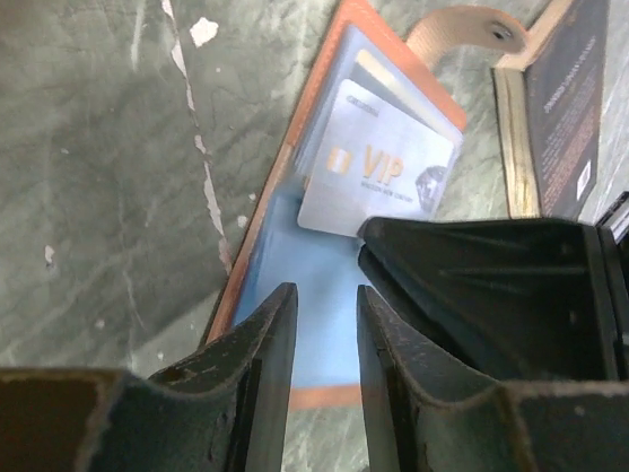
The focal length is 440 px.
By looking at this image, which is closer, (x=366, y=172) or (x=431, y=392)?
(x=431, y=392)

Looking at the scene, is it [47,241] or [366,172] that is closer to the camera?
[47,241]

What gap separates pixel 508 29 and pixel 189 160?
12.0cm

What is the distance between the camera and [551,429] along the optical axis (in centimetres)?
3.0

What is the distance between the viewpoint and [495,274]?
0.485 feet

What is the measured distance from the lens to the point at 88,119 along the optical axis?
11.2 cm

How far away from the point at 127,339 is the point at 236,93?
0.272 feet

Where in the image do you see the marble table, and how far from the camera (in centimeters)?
(84, 156), 11.4 centimeters

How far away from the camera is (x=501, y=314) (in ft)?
0.46

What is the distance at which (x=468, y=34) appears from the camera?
0.574 feet

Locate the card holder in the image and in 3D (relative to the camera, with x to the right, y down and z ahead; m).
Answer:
[291,262], at (-0.008, 0.010, 0.162)

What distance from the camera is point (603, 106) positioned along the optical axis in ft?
1.29

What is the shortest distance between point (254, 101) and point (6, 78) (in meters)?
0.07

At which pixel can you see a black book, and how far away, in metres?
[562,89], 0.276 metres

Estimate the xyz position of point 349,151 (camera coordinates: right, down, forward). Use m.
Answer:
(0.013, -0.031, 0.164)

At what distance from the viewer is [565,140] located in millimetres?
308

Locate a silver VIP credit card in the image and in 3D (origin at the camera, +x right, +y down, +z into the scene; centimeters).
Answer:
[382,172], at (2.8, -2.6, 18.0)

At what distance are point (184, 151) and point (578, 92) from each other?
0.29 m

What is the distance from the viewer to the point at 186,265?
0.14 metres

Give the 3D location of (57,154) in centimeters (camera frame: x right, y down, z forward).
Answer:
(-6.3, -2.0, 10.9)

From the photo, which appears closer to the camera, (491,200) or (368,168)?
(368,168)
